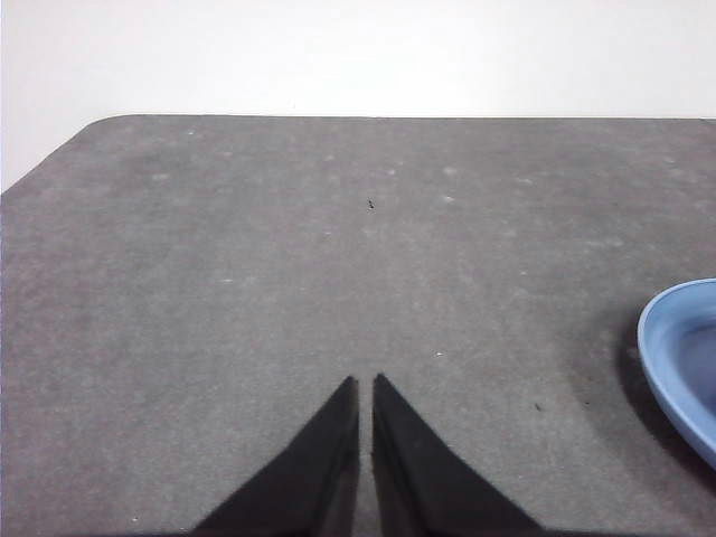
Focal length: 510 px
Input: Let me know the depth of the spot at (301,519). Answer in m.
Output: It's roughly 0.069 metres from the lens.
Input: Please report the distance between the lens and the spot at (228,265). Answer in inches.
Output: It's about 15.3 inches away.
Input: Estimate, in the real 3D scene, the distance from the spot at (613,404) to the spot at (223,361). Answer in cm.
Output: Straight line: 22.2 centimetres.
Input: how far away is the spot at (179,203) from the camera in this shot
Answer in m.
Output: The depth is 0.476 metres.
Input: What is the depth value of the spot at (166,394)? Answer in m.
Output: 0.279 metres.
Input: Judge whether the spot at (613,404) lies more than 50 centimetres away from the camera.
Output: No
